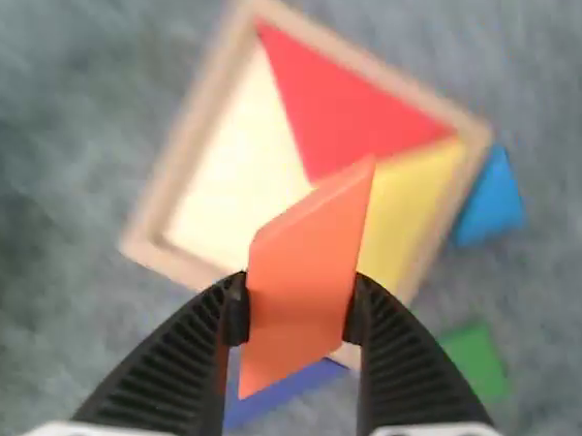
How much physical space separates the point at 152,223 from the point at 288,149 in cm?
6.6

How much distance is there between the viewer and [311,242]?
0.118 meters

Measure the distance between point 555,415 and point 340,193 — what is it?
189 millimetres

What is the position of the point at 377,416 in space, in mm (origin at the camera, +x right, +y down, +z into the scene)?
(15, 34, 81)

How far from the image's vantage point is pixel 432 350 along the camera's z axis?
3.78 inches

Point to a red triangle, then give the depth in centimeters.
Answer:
(334, 110), 19.7 centimeters

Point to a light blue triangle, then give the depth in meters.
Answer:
[489,208], 0.204 meters

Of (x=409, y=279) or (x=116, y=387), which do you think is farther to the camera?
(x=409, y=279)

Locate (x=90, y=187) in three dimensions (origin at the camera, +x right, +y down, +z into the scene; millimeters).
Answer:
(-87, -13, 205)

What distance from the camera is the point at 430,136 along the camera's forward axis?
7.87 inches

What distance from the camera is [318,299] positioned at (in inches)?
4.88

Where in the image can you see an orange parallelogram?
[303, 259]

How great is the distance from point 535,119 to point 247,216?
0.450 feet

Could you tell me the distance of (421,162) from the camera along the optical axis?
20.1 cm

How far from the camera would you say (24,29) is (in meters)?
0.198

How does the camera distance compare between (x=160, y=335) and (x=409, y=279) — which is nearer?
(x=160, y=335)

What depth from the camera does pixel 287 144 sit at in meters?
0.204

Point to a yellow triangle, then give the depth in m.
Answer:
(411, 203), 0.202 m

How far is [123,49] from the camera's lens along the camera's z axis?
200mm

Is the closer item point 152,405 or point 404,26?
point 152,405

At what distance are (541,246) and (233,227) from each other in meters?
0.142
